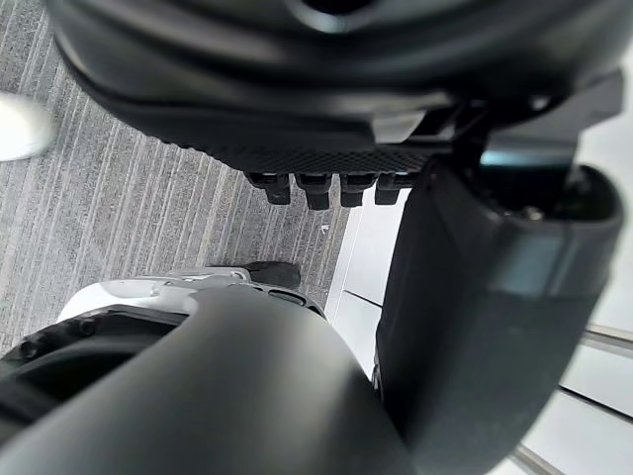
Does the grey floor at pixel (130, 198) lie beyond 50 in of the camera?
nope

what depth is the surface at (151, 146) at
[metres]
It's roughly 0.557 m from the lens.

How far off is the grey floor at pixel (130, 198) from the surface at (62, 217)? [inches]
The distance is about 4.6 in.

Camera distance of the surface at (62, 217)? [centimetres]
53.0 cm, roughly.

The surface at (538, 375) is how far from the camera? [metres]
Estimated at 0.049 m.

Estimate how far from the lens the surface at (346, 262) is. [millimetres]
Roughly 583 mm.

